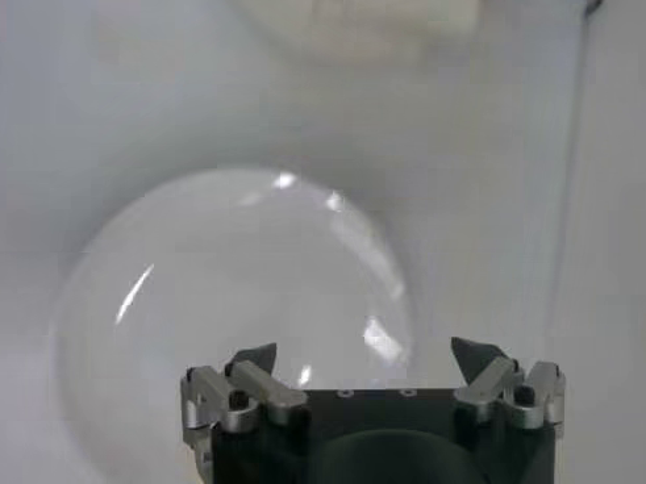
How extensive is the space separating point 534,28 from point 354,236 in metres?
0.331

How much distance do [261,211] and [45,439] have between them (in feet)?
0.876

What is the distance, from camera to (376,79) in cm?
44.2

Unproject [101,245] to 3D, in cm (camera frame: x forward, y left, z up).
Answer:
(36.3, 18.0, -0.3)

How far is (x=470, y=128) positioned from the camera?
0.470 metres

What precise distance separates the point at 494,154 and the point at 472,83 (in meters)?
0.081

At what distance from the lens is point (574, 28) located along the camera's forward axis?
502 millimetres

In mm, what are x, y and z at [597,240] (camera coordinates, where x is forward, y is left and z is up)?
(457, -302, 2)

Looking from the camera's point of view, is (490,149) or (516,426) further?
(490,149)

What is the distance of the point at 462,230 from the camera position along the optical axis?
0.469m

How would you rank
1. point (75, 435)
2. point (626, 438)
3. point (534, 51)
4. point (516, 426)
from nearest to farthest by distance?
point (516, 426) → point (75, 435) → point (626, 438) → point (534, 51)

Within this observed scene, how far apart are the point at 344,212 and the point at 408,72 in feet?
0.557

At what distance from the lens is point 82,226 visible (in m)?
0.380

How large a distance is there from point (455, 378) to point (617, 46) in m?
0.408

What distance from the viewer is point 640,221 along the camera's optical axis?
413 mm

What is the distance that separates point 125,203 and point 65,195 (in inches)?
1.86

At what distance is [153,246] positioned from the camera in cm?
38.2

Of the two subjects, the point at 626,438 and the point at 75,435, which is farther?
the point at 626,438

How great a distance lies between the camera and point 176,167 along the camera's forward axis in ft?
1.305

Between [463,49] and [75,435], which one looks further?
[463,49]

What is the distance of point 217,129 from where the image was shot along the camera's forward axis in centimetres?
40.6

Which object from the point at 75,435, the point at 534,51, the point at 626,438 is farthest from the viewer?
the point at 534,51

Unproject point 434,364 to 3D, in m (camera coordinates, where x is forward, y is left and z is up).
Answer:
(0.463, -0.122, -0.134)
